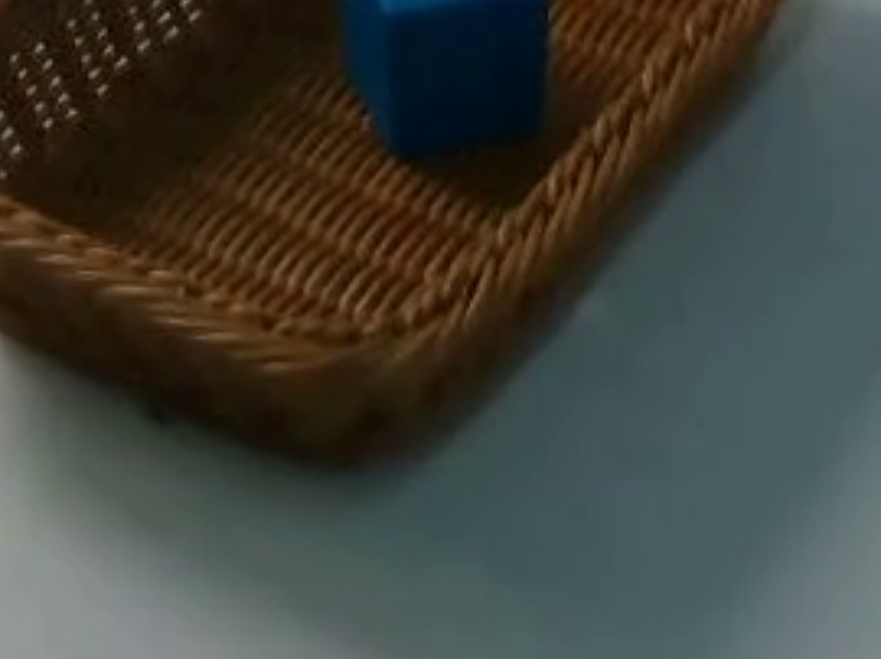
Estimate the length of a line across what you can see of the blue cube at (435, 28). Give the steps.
True span ~ 6.4 cm
Opposite edges: (343, 45), (548, 8)
Apparent span = sqrt((548 - 343)**2 + (45 - 8)**2) = 208 px
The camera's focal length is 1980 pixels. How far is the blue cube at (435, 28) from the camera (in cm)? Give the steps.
Distance from the camera = focal length * true span / apparent span = 1980 * 6.4 / 208 = 60.9 cm
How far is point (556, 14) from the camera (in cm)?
63.7
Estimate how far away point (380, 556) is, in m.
0.502
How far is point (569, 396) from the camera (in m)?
0.537
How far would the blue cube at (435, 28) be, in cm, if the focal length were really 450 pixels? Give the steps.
Distance from the camera = focal length * true span / apparent span = 450 * 6.4 / 208 = 13.8 cm
